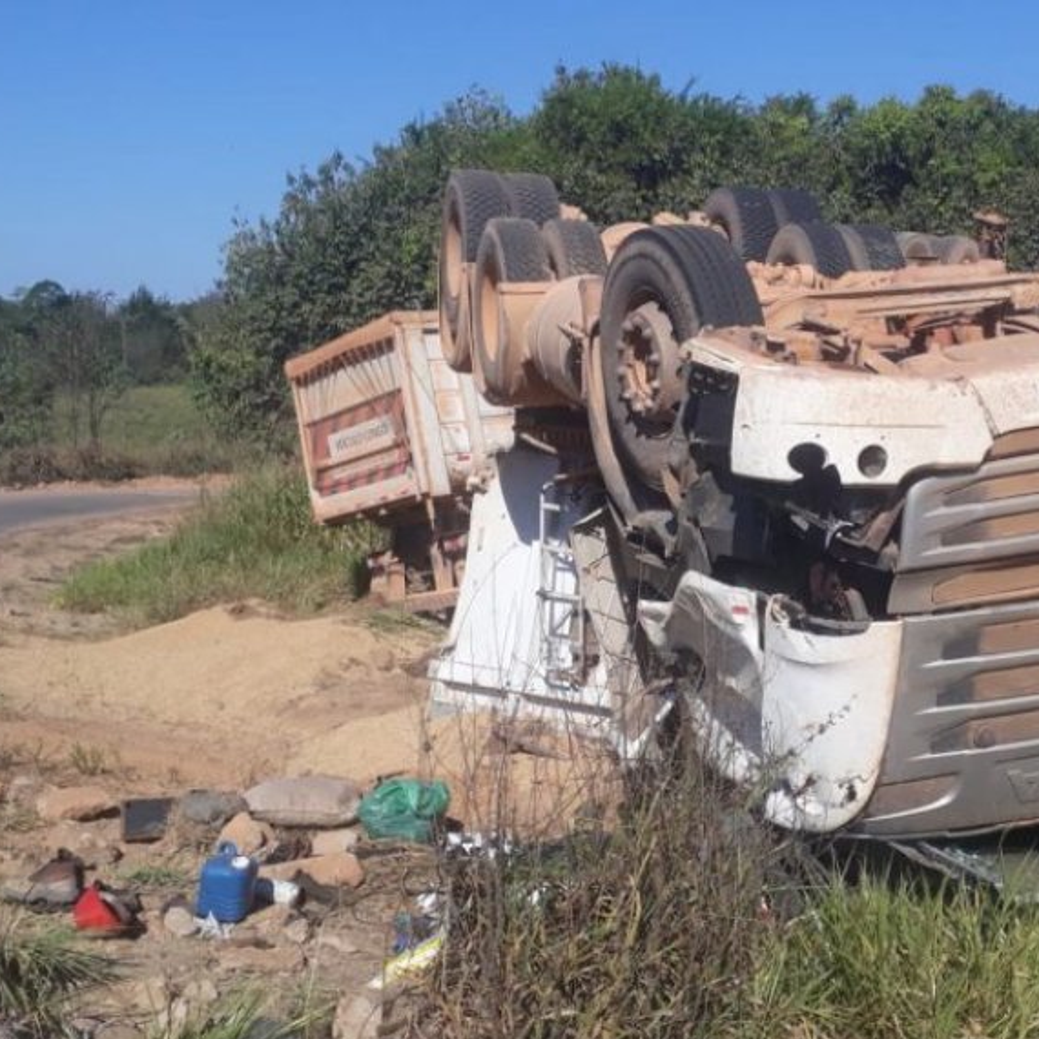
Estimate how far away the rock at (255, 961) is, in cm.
516.4
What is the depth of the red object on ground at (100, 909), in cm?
525.6
